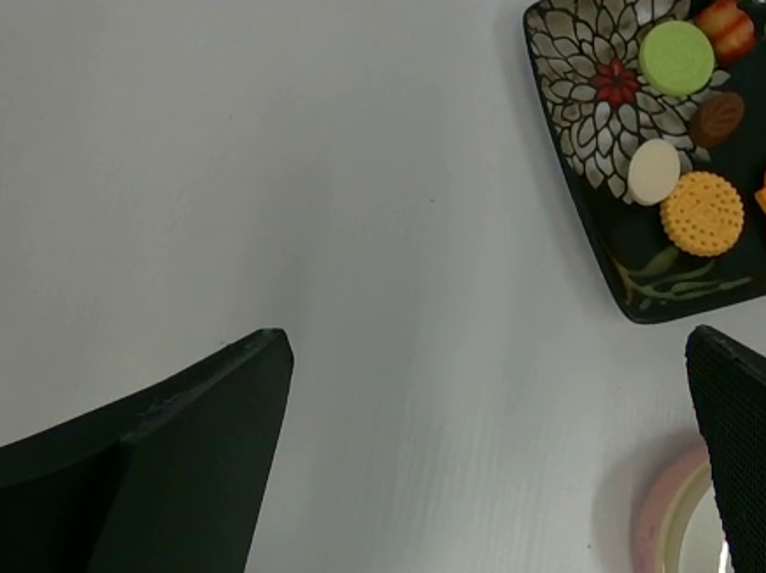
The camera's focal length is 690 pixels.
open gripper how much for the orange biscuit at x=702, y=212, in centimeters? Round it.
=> Around 5 cm.
